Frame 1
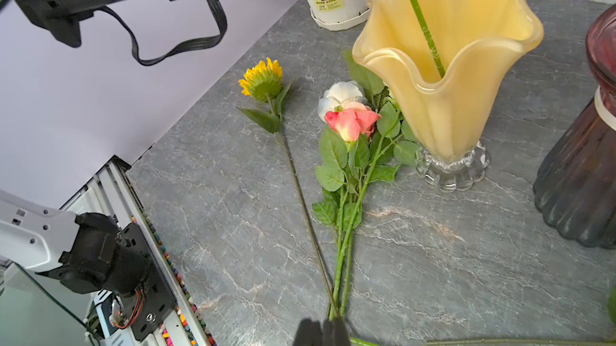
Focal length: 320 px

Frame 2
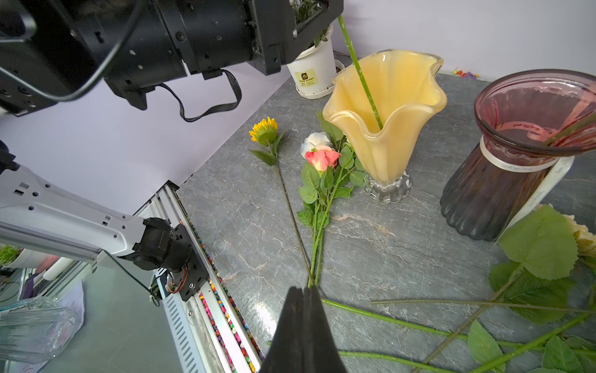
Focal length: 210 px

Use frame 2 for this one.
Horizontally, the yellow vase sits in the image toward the right.
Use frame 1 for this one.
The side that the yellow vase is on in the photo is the right.
